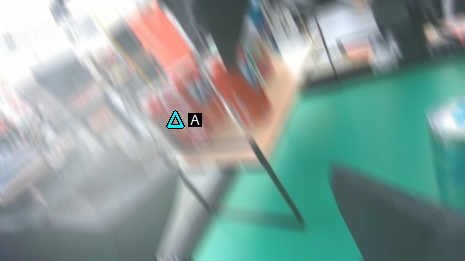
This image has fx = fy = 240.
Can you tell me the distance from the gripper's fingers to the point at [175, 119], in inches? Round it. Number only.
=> 11
